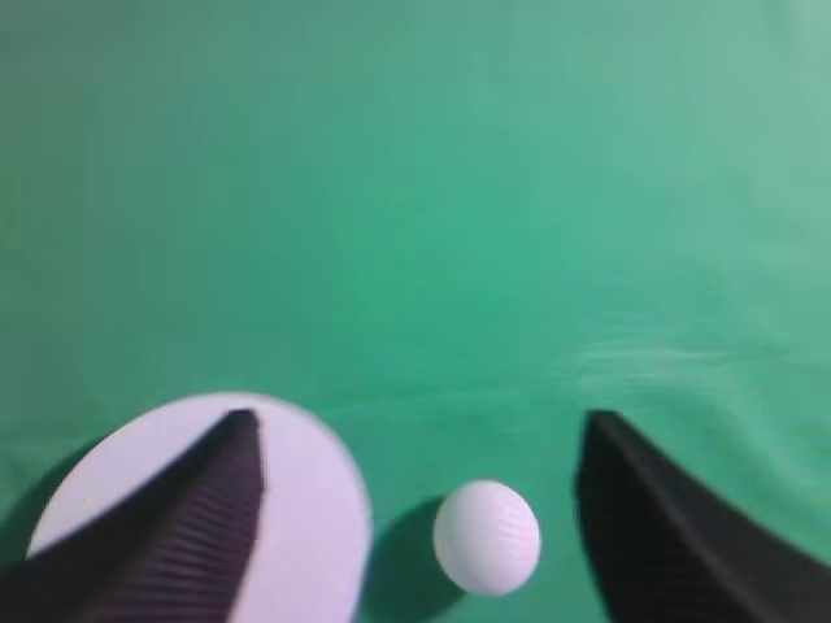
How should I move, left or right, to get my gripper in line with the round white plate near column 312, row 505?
Left
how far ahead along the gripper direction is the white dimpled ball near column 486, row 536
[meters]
Approx. 0.08 m
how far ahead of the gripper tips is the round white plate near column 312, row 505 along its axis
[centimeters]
Approx. 10 cm
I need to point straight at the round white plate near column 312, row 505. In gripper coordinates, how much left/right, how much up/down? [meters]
Left 0.04 m; down 0.09 m
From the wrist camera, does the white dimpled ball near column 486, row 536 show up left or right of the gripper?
Right
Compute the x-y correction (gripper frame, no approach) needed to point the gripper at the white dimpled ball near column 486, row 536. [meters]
Right 0.02 m; down 0.09 m
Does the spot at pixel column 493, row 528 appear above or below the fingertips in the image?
Below
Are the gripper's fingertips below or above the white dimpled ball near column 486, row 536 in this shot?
Above
